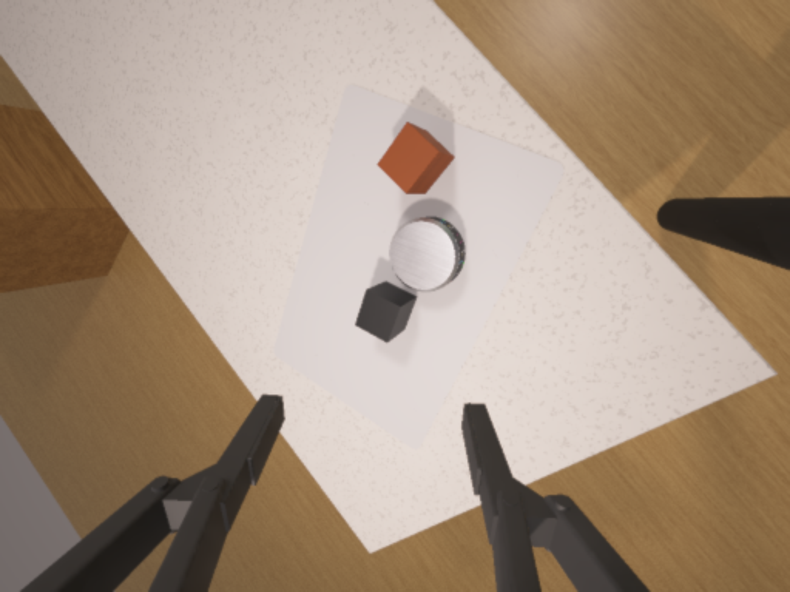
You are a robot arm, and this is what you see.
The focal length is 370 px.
To point my fingers straight at the block near (415, 159), up or down in my image? Tell me briefly.
Up, in its own frame.
point (312, 215) or the can near (426, 253) closer to fingers
Answer in a sentence.
That would be the can near (426, 253).
How far past the fingertips, in the pointing direction, is the block near (384, 310)? A rough figure will do. Tell me briefly.
The block near (384, 310): 27 cm.
sideways and vertical correction to aim the gripper at point (318, 133)? A rough figure will do. Answer in a sentence.
Move the gripper 10 cm to the left and 11 cm up.
Forward distance along the tool axis, fingertips to the block near (415, 159)? A rough figure will do. Answer in a sentence.
That'd be 27 cm.
How far the fingers are from point (394, 73)? A rough figure will do. Tell me briefly.
About 40 cm straight-line.
